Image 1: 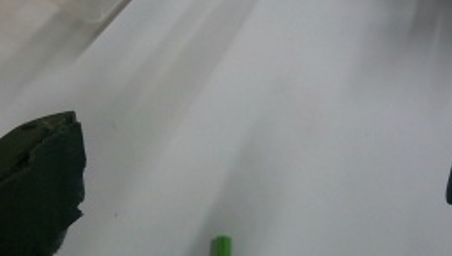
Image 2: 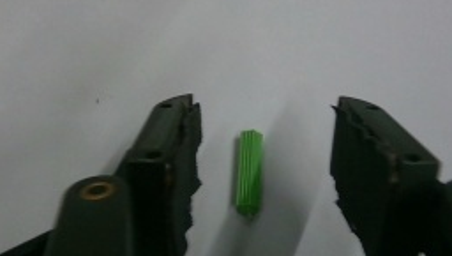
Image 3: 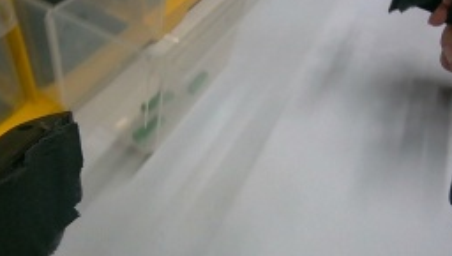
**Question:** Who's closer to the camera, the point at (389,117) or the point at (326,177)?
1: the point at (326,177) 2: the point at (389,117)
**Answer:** 1: the point at (326,177)

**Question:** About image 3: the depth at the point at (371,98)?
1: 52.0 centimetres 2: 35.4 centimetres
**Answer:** 2: 35.4 centimetres

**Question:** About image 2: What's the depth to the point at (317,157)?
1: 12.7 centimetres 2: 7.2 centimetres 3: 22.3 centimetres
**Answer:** 1: 12.7 centimetres

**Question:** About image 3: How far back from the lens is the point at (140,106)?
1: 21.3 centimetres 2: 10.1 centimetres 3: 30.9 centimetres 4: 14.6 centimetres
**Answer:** 1: 21.3 centimetres

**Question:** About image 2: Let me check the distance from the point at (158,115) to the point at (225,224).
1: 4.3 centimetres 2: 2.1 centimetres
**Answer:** 1: 4.3 centimetres

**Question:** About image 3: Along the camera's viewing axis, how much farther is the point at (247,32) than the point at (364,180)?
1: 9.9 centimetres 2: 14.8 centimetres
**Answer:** 1: 9.9 centimetres

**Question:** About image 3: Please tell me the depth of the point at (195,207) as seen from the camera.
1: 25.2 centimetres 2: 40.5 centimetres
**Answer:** 1: 25.2 centimetres

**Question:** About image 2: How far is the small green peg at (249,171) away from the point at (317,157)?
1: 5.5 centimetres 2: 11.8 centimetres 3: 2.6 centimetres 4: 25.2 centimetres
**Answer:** 3: 2.6 centimetres

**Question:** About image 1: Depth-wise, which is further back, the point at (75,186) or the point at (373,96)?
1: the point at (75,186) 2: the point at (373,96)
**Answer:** 2: the point at (373,96)

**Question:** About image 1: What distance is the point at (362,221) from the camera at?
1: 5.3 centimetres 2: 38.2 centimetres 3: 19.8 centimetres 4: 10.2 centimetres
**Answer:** 3: 19.8 centimetres

